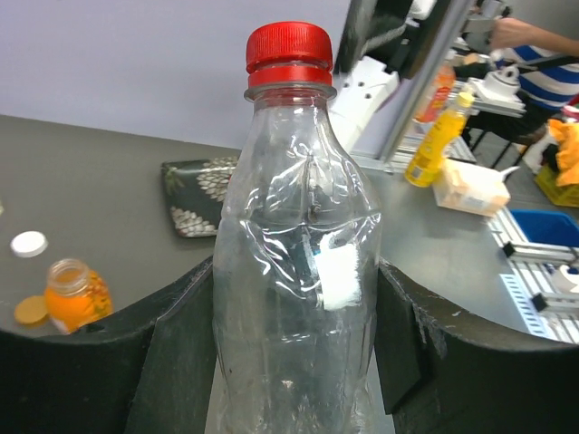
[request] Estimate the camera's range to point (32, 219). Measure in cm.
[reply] Around 55.3 cm.
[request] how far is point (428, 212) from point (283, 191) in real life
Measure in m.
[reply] I'd say 0.742 m.
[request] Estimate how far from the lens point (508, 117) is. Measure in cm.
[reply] Estimated at 135.5 cm.
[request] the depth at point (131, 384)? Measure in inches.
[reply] About 2.6 in.
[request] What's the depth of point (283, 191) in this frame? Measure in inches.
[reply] 4.2 in.
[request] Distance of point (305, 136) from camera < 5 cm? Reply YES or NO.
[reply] NO.
